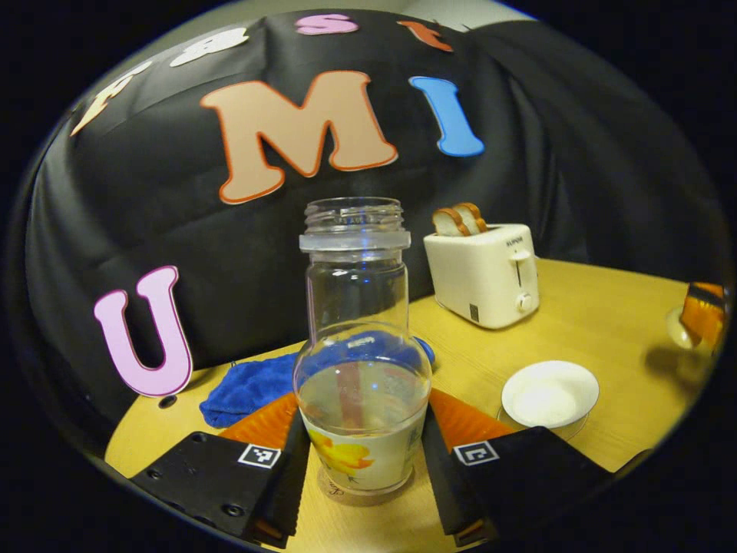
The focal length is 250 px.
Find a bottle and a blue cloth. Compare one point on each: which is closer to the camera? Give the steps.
Bottle: at (360, 363), depth ≈ 7.9 cm
Blue cloth: at (254, 382), depth ≈ 29.8 cm
Compare the depths: 7.9 < 29.8
Closer: bottle
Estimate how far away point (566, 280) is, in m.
0.390
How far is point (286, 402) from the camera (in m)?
0.107
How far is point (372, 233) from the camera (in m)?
0.073
